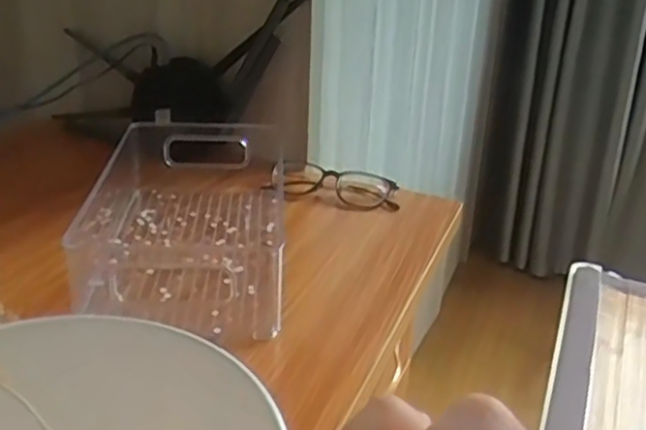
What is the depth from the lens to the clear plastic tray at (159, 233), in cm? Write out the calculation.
Opposite edges: (227, 122), (227, 345)
Real size parallel to the image plane ≈ 19.7 cm
Size in the image = 345 - 122 = 223 px
Focal length ≈ 690 px
Depth = focal length · real size / size in the image = 690 · 19.7 / 223 = 61.0 cm
